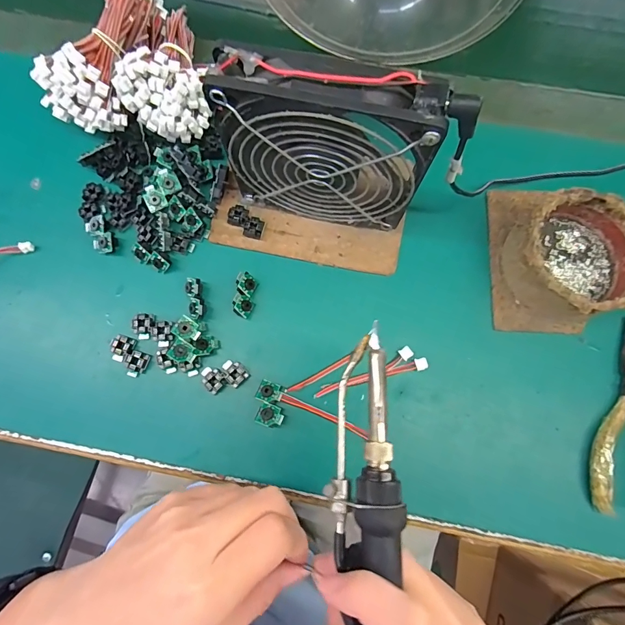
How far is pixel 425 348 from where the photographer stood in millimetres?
276

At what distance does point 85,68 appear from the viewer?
26.2cm

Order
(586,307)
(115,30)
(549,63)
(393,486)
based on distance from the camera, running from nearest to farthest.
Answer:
(393,486)
(586,307)
(115,30)
(549,63)

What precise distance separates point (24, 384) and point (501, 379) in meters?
0.350

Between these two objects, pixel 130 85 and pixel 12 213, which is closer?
pixel 130 85

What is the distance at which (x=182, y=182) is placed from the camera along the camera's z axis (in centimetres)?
28.4

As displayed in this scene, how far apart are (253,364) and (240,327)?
0.029 meters

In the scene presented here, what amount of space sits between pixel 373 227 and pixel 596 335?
0.588 ft

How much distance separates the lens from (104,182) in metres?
0.297

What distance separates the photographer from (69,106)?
0.919ft

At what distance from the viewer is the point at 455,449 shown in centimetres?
26.6

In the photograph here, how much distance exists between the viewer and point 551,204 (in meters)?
0.255

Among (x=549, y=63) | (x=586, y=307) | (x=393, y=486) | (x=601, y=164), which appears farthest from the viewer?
(x=549, y=63)

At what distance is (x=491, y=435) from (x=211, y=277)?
9.10 inches

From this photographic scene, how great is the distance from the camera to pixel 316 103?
0.587ft

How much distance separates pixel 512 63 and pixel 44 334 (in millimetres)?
448

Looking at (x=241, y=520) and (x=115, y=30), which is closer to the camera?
(x=241, y=520)

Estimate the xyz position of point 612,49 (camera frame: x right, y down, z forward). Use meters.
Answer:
(0.257, -0.226, 0.334)

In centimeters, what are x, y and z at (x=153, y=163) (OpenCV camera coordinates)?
(-12.5, -11.7, 29.6)

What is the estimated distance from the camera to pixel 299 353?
278 millimetres

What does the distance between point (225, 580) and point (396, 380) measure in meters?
0.161

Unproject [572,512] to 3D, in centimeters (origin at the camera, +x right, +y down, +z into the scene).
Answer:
(17.3, 13.4, 25.9)

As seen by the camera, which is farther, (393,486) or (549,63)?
(549,63)
